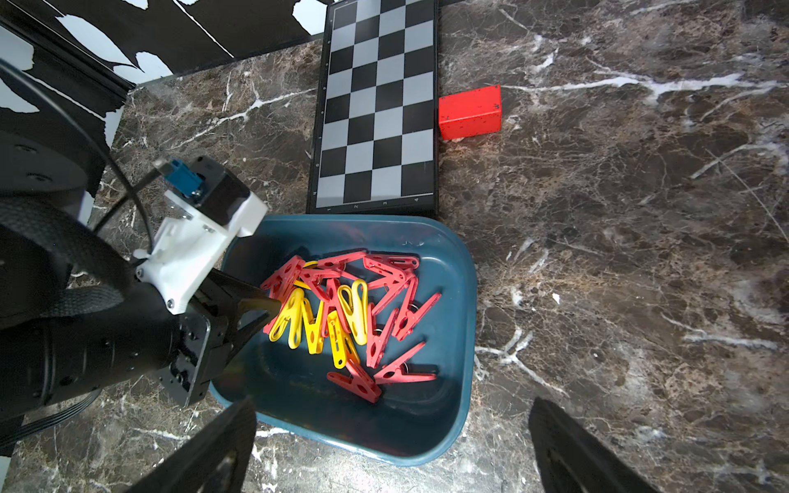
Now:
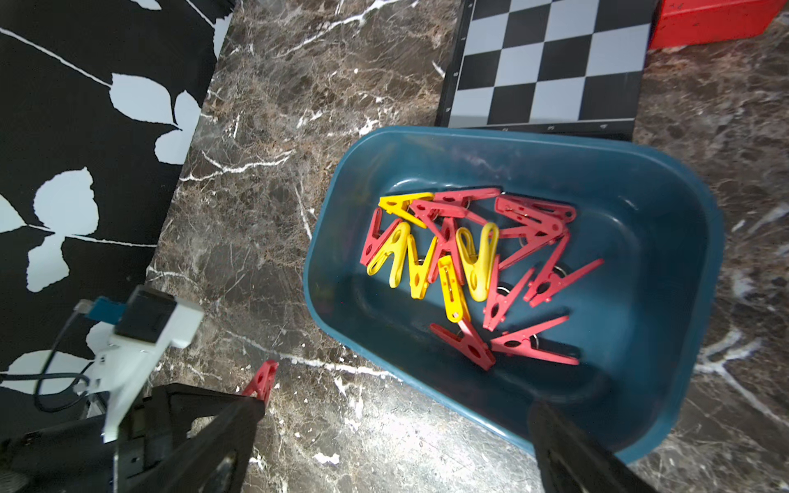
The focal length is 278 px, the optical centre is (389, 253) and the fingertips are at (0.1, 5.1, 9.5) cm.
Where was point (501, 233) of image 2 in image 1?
[368, 285]
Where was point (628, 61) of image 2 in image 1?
[424, 154]
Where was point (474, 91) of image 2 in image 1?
[331, 178]
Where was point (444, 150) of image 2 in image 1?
[316, 229]
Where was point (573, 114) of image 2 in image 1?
[397, 191]
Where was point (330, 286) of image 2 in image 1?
[239, 361]
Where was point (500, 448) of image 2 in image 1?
[390, 467]
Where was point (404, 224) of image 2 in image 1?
[297, 290]
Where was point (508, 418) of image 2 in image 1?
[392, 440]
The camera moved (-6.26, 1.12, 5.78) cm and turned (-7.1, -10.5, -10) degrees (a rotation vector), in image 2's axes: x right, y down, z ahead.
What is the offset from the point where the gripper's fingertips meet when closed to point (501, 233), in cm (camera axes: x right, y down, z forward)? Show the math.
Same point in image 1: (368, 285)
Lens distortion: small
With the camera's turn undone = (368, 285) rotated by (7.1, 10.5, 10) degrees = (417, 251)
Parallax in x = 417 - 501 = -84 px
Pixels from centre = 417 - 389 = 28 px
Depth = (focal length × move right - pixels from centre × move ahead) / parallax = (278 × (-6.26) - 28 × 5.78) / (-84) = (-1740.28 - 161.84) / (-84) = -1902.12 / (-84) = 22.6 cm
Right of the camera = (x - centre x) × depth / focal length = (501 - 389) × 22.6 / 278 = 9.1 cm
Down from the camera = (y - centre y) × depth / focal length = (233 - 253) × 22.6 / 278 = -1.6 cm
From the fingertips = (right, down, depth) - fingertips = (9.1, -1.6, 22.6) - (0.1, 5.1, 9.5) = (9.0, -6.7, 13.1) cm
Between the fingers? no
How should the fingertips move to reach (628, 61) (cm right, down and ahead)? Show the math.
Same point in image 1: (424, 154)
Lens distortion: small
With the camera's turn undone = (424, 154) rotated by (7.1, 10.5, 10) degrees = (503, 121)
Parallax in x = 503 - 628 = -125 px
Pixels from centre = 503 - 389 = 114 px
Depth = (focal length × move right - pixels from centre × move ahead) / parallax = (278 × (-6.26) - 114 × 5.78) / (-125) = (-1740.28 - 658.92) / (-125) = -2399.2 / (-125) = 19.2 cm
Right of the camera ≈ 16.6 cm
Down from the camera ≈ -12.5 cm
From the fingertips = (right, down, depth) - fingertips = (16.6, -12.5, 19.2) - (0.1, 5.1, 9.5) = (16.5, -17.6, 9.7) cm
Between the fingers? no
